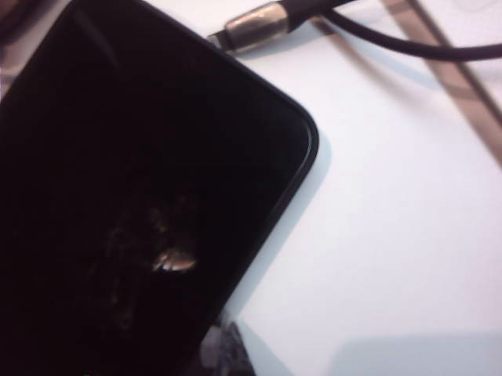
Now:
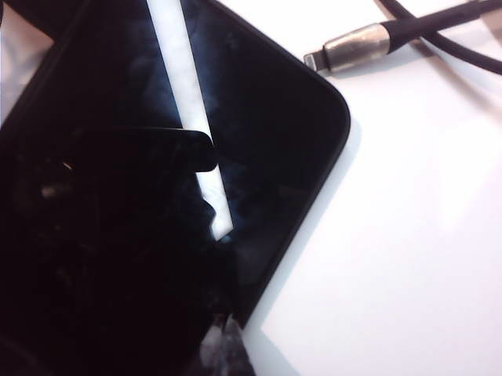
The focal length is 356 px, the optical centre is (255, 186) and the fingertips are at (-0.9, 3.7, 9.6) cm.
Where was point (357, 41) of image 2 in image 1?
[257, 20]
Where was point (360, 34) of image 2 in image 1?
[259, 13]
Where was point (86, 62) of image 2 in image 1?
out of view
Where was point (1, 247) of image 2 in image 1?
out of view
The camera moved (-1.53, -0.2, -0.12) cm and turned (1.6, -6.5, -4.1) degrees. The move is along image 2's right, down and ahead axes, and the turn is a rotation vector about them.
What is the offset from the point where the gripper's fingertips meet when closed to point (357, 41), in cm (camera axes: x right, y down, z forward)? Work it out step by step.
Same point in image 1: (257, 20)
Lens distortion: small
Corrected for the turn = (257, 20) rotated by (-1.6, 6.5, 4.1) degrees = (309, 33)
Parallax in x = 309 − 357 = -48 px
Pixels from centre = 309 − 255 = 54 px
Depth = (focal length × move right − pixels from centre × move ahead) / parallax = (356 × (-1.53) − 54 × (-0.12)) / (-48) = (-544.68 − (-6.48)) / (-48) = -538.2 / (-48) = 11.2 cm
Right of the camera = (x − centre x) × depth / focal length = (357 − 255) × 11.2 / 356 = 3.2 cm
Down from the camera = (y − centre y) × depth / focal length = (41 − 186) × 11.2 / 356 = -4.6 cm
From the fingertips = (right, down, depth) − fingertips = (3.2, -4.6, 11.2) − (-0.9, 3.7, 9.6) = (4.1, -8.3, 1.6) cm
Between the fingers? no
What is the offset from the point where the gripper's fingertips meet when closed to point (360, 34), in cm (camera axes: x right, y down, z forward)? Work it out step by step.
Same point in image 1: (259, 13)
Lens distortion: small
Corrected for the turn = (259, 13) rotated by (-1.6, 6.5, 4.1) degrees = (311, 26)
Parallax in x = 311 − 360 = -49 px
Pixels from centre = 311 − 255 = 56 px
Depth = (focal length × move right − pixels from centre × move ahead) / parallax = (356 × (-1.53) − 56 × (-0.12)) / (-49) = (-544.68 − (-6.72)) / (-49) = -537.96 / (-49) = 11.0 cm
Right of the camera = (x − centre x) × depth / focal length = (360 − 255) × 11.0 / 356 = 3.2 cm
Down from the camera = (y − centre y) × depth / focal length = (34 − 186) × 11.0 / 356 = -4.7 cm
From the fingertips = (right, down, depth) − fingertips = (3.2, -4.7, 11.0) − (-0.9, 3.7, 9.6) = (4.1, -8.4, 1.4) cm
Between the fingers? no
